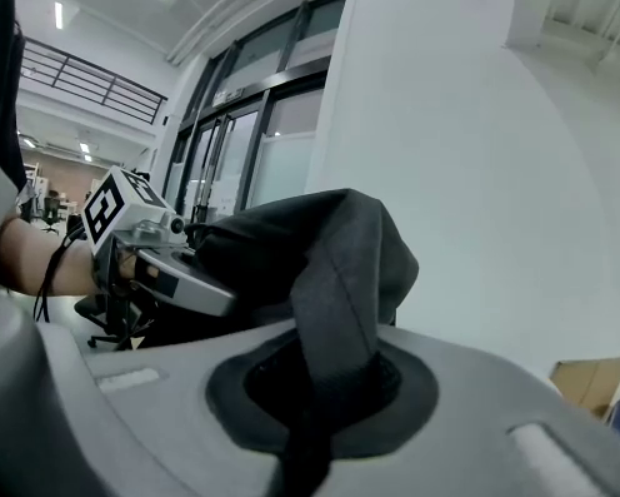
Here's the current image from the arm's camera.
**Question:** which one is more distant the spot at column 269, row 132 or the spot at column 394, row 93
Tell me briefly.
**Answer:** It's the spot at column 269, row 132.

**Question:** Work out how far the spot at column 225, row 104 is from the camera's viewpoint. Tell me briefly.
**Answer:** 5.8 feet from the camera.

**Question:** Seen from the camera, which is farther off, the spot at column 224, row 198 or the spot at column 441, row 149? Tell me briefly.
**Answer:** The spot at column 224, row 198 sits farther back.

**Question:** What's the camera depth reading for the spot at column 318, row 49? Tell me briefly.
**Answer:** About 4.3 feet from the camera.

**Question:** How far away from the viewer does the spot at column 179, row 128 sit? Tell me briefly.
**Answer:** I'd estimate 8.3 feet.

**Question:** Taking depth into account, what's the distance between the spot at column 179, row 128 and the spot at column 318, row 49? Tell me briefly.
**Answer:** ~8.7 feet

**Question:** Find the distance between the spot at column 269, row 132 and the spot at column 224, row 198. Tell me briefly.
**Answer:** About 2.6 feet, straight-line.

